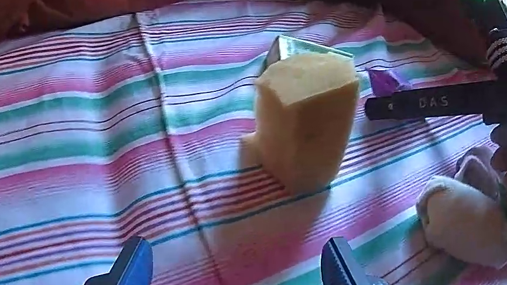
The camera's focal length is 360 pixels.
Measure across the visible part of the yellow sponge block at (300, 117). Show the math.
True size ≈ 5.9 cm
Edge pixels: (254, 106), (350, 130)
Size in pixels = sqrt((350 - 254)^2 + (130 - 106)^2) = 99 px
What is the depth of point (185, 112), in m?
0.260
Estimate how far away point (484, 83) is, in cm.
17.1
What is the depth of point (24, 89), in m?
0.252
